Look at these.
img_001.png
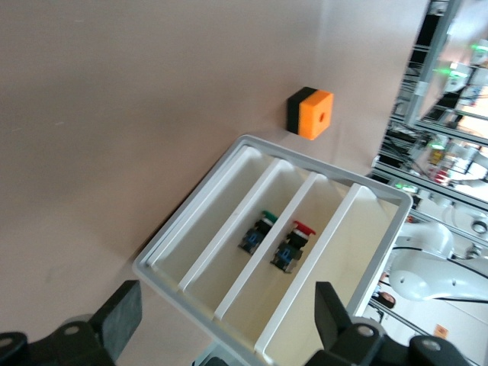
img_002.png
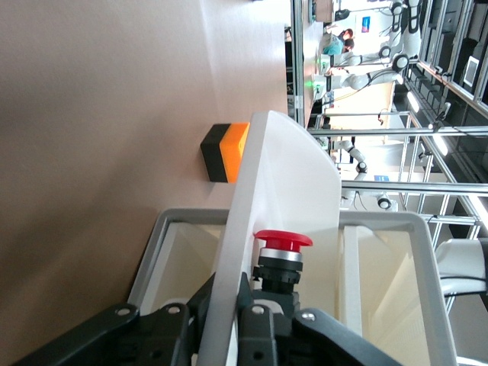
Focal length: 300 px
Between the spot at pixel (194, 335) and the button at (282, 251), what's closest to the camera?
spot at pixel (194, 335)
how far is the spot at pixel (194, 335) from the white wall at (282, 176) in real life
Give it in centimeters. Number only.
16.7
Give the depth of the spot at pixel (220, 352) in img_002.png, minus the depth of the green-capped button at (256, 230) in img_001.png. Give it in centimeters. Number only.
-38.4
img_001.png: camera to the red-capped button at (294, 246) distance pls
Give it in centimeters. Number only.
45.3
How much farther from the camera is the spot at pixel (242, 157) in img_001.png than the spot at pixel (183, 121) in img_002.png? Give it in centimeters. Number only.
10.4
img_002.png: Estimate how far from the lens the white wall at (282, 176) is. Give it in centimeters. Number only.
24.5
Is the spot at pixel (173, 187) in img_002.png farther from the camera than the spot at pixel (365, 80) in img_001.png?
No.
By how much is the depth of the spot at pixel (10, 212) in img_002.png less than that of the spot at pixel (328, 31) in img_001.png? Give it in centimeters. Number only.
41.6
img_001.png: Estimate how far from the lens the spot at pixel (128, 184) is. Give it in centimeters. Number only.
38.1
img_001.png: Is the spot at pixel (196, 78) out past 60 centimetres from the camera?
No.
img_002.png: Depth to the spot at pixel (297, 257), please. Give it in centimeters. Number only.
17.6
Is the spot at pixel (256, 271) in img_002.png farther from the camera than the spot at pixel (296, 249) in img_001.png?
No.
